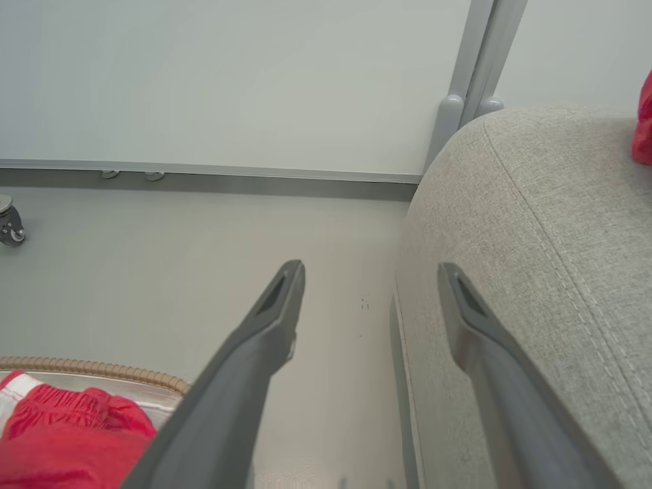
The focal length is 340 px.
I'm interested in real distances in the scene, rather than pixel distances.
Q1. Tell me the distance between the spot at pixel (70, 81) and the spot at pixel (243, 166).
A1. Roughly 28.2 cm

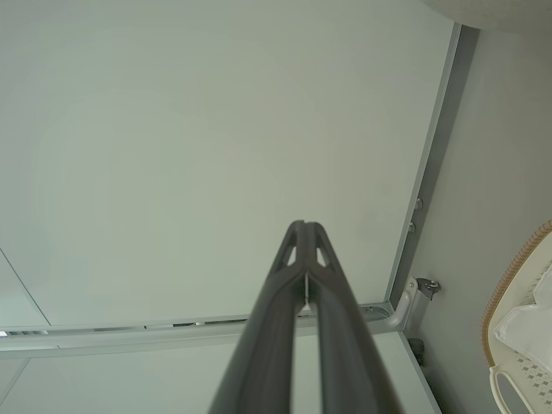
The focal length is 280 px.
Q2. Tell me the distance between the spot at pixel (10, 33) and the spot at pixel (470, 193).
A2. Roughly 100.7 cm

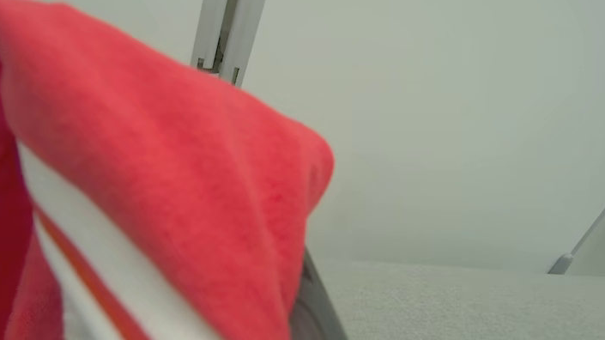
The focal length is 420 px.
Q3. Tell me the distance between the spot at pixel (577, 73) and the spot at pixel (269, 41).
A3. Roughly 59.9 cm

